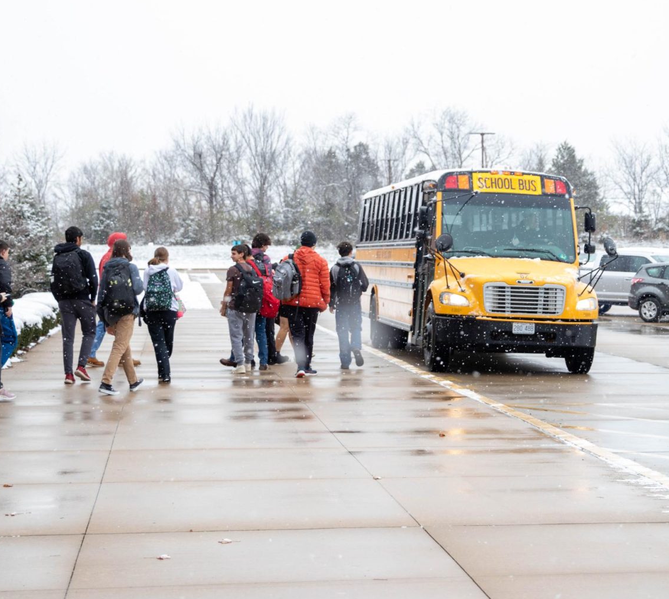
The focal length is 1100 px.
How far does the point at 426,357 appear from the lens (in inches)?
595

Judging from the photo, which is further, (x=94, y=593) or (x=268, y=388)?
(x=268, y=388)

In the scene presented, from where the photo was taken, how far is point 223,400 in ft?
38.1

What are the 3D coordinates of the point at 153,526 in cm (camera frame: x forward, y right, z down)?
(620, -101, 127)

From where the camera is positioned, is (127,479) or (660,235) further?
(660,235)

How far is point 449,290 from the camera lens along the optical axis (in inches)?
564

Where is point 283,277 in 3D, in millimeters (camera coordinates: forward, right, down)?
(13709, -638, -267)

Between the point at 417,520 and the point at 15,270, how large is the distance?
28.8 meters

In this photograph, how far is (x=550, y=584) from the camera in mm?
5092

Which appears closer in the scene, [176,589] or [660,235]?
[176,589]

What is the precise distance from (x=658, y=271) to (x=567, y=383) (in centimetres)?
1397

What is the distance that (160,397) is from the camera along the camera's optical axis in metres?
11.9

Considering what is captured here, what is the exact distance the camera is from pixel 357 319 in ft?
49.8

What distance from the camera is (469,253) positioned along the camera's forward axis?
15.2 meters

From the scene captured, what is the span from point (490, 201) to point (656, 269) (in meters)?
12.4

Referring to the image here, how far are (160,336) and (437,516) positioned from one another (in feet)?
23.5

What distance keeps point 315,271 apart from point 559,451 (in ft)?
19.4

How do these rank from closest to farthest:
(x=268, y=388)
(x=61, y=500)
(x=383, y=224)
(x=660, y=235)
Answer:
(x=61, y=500)
(x=268, y=388)
(x=383, y=224)
(x=660, y=235)

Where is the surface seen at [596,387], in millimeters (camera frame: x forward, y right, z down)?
(13167, 3121, 1051)

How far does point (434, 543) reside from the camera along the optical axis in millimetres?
5817

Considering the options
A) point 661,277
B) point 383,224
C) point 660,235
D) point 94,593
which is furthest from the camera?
point 660,235

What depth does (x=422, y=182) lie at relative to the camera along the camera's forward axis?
1641cm

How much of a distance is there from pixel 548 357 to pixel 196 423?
6844mm
